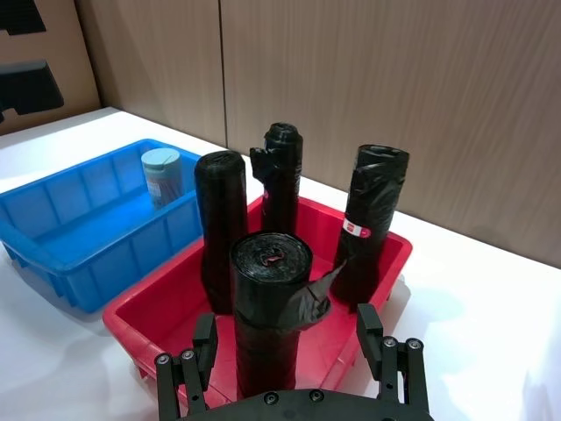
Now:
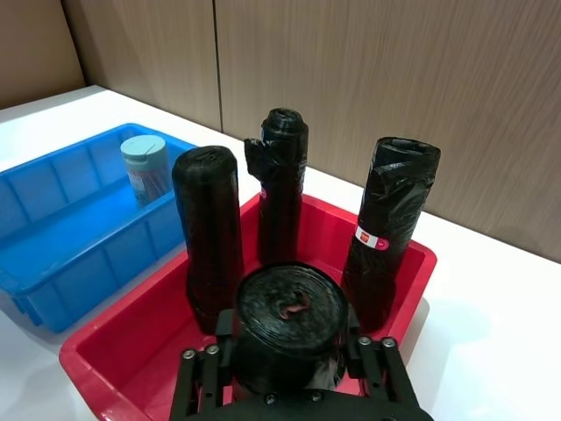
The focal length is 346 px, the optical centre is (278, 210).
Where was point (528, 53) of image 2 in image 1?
[485, 78]
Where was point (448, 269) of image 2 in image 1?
[429, 263]
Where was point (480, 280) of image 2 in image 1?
[456, 271]
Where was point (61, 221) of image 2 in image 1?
[87, 223]
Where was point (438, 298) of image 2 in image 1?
[420, 286]
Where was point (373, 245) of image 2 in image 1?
[358, 233]
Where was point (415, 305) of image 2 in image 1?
[392, 283]
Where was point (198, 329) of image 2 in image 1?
[210, 309]
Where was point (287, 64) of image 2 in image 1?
[285, 87]
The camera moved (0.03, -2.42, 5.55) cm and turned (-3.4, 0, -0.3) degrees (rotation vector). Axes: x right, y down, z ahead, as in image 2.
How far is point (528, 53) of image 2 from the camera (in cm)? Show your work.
Match in image 1: (485, 78)
Lens distortion: small
Corrected for the turn = (485, 78) rotated by (3.4, 0, 0.3) degrees = (491, 55)
Disparity in x = 491 - 528 = -37 px
Pixels from centre = 491 - 278 = 213 px
Depth = (focal length * move right - pixels from centre * move ahead) / disparity = (346 * 0.03 - 213 * 5.55) / (-37) = (10.38 - 1182.15) / (-37) = -1171.77 / (-37) = 31.7 cm
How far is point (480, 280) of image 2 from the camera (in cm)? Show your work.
Match in image 1: (456, 271)
Lens distortion: small
Corrected for the turn = (456, 271) rotated by (3.4, 0, 0.3) degrees = (454, 251)
Disparity in y = 251 - 280 = -29 px
Pixels from centre = 251 - 210 = 41 px
Depth = (focal length * move down - pixels from centre * move ahead) / disparity = (346 * (-2.42) - 41 * 5.55) / (-29) = (-837.32 - 227.55) / (-29) = -1064.87 / (-29) = 36.7 cm
